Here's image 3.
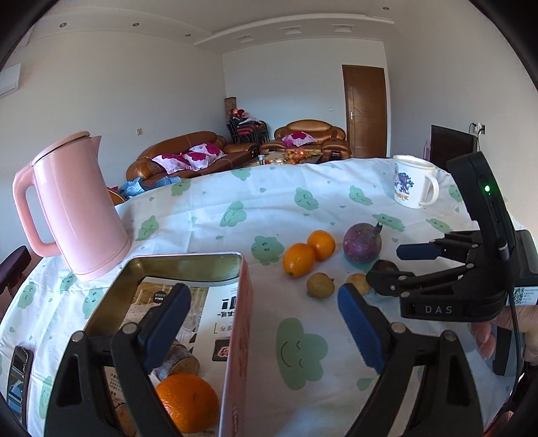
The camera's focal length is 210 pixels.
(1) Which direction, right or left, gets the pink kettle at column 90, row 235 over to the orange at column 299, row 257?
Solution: Right
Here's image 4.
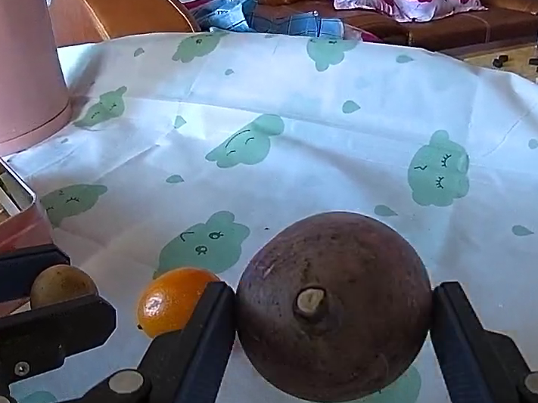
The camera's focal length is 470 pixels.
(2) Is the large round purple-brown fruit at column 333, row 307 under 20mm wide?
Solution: No
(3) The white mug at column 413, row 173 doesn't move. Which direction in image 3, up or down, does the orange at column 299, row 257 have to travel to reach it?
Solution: Up
